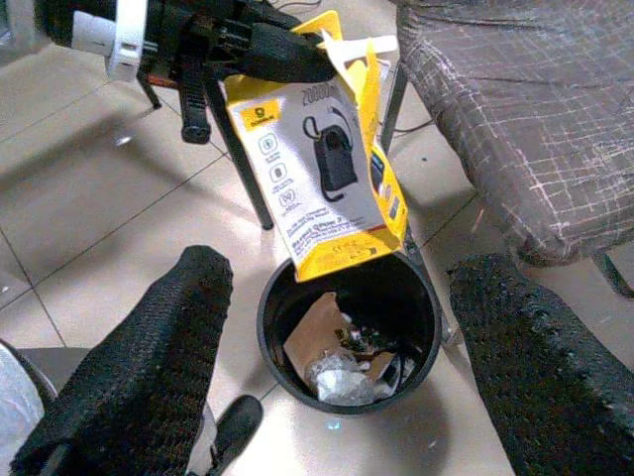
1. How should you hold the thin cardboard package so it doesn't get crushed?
Grip it lightly by an edge.
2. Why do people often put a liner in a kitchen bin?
To keep the bin clean.
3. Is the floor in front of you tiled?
Yes, it's tiled.
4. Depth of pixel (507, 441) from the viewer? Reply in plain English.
Measured from the camera, pixel (507, 441) is 0.079 meters away.
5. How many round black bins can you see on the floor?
There is one round black bin.
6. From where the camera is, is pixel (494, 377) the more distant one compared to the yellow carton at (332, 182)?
no
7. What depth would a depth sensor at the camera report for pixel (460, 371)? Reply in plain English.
Pixel (460, 371) appears at a camera distance of 0.709 meters.
